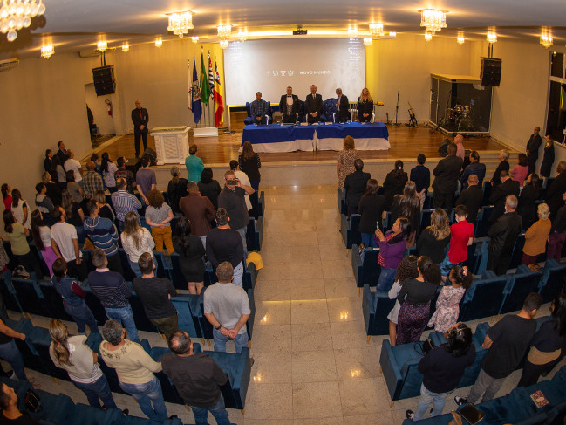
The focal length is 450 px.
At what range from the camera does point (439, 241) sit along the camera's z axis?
536cm

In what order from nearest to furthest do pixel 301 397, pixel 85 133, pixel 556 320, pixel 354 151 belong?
pixel 556 320 → pixel 301 397 → pixel 354 151 → pixel 85 133

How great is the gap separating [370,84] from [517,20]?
1049 centimetres

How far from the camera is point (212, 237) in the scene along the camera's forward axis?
17.1 feet

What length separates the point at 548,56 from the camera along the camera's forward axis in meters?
10.6

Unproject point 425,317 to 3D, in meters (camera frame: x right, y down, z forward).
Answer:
(1.48, 1.09, 4.68)

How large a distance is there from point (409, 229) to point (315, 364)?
189cm

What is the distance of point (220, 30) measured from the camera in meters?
8.05

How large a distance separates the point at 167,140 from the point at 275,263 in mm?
5773

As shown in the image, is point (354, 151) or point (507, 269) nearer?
point (507, 269)

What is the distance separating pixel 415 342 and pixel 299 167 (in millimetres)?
6836

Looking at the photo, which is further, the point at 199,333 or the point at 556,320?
the point at 199,333

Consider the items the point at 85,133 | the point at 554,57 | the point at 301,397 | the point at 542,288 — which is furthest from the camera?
the point at 85,133

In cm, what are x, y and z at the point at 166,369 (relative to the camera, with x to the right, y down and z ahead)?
(-94, 127, 375)

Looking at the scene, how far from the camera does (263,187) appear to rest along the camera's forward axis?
36.2ft

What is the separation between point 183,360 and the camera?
3685 millimetres

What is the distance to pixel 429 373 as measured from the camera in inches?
154

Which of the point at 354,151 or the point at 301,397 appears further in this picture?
the point at 354,151

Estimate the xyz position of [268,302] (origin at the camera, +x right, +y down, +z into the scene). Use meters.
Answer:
(-0.20, 1.25, 6.37)

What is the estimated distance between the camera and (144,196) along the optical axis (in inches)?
310

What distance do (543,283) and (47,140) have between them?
10.7 meters

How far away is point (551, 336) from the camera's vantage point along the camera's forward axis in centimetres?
406

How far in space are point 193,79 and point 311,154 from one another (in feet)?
14.3
